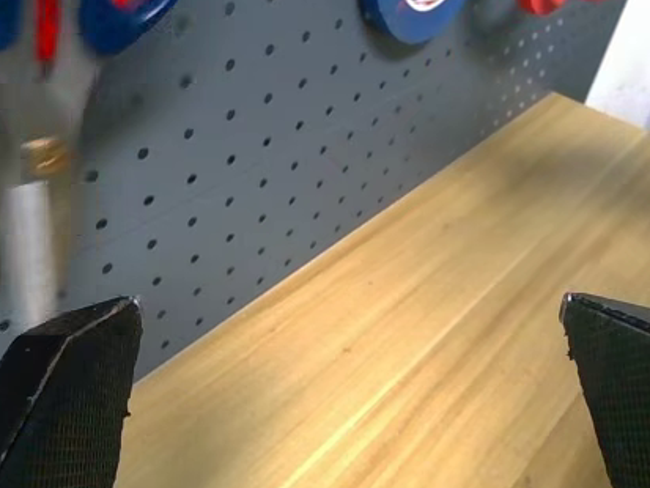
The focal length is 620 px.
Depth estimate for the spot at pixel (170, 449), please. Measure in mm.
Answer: 296
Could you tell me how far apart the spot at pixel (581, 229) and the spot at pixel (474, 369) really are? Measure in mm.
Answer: 170
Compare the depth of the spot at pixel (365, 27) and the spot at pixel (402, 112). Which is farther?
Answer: spot at pixel (402, 112)
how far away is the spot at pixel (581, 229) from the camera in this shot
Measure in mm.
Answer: 459
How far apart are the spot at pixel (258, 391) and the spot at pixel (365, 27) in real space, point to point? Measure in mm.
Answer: 198
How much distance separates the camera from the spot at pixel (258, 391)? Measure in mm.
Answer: 326
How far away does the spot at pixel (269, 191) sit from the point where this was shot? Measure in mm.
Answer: 333
